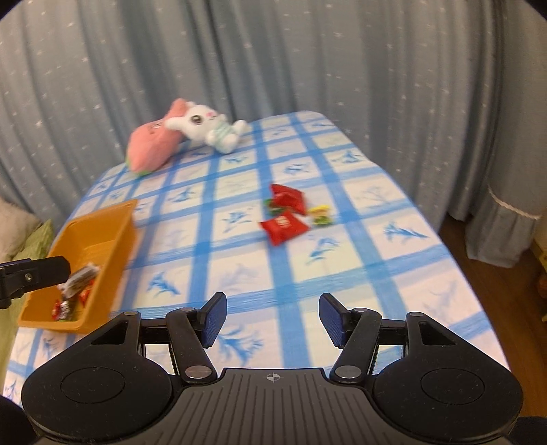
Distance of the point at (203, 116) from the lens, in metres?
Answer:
0.553 m.
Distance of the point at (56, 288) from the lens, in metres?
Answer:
0.349 m.
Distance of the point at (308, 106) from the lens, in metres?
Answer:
0.822 m.
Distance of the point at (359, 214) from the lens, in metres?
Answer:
0.373 m.
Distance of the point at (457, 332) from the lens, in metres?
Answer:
0.209 m.
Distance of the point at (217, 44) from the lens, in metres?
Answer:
0.627 m.
